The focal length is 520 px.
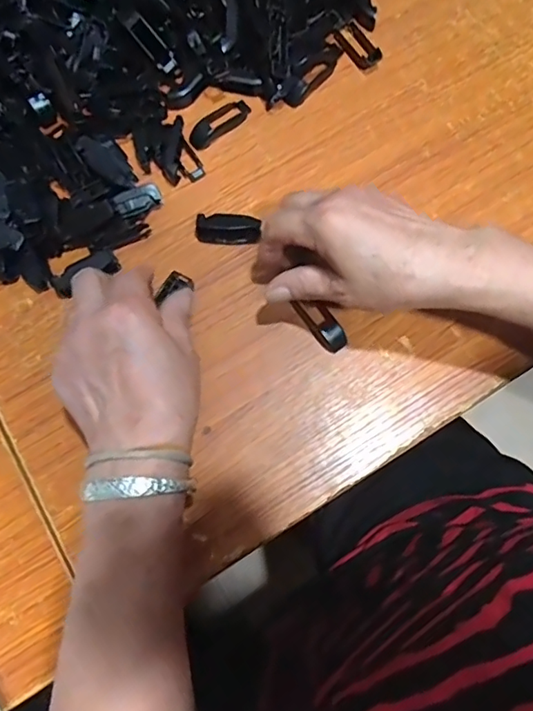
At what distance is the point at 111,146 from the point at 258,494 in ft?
0.957

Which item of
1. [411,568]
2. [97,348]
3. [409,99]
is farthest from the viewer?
[409,99]

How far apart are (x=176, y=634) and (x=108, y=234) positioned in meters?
0.274

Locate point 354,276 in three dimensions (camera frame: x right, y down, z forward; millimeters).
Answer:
(52, -47, 308)

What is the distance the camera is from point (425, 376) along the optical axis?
1.227 ft

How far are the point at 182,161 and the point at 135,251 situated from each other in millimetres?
86

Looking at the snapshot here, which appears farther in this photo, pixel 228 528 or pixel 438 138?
pixel 438 138

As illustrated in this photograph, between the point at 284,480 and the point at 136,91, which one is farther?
the point at 136,91

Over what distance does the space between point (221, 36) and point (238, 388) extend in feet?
0.935

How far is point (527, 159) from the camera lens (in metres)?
0.415

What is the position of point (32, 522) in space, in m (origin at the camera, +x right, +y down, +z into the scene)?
(-0.160, 0.114, 0.357)

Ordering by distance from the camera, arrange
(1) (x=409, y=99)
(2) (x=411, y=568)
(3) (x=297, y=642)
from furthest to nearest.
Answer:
(1) (x=409, y=99) > (3) (x=297, y=642) > (2) (x=411, y=568)

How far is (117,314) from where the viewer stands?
0.970ft

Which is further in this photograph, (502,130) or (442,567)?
(502,130)

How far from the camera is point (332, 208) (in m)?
0.305

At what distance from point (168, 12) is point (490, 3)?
278mm

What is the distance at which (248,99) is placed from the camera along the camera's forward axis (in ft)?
1.435

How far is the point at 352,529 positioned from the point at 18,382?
30.9cm

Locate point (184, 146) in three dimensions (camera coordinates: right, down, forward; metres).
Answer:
(-0.066, -0.168, 0.422)

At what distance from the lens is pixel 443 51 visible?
448 mm

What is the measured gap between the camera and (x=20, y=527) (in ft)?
1.170

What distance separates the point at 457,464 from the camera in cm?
48.7

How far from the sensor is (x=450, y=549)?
327 mm
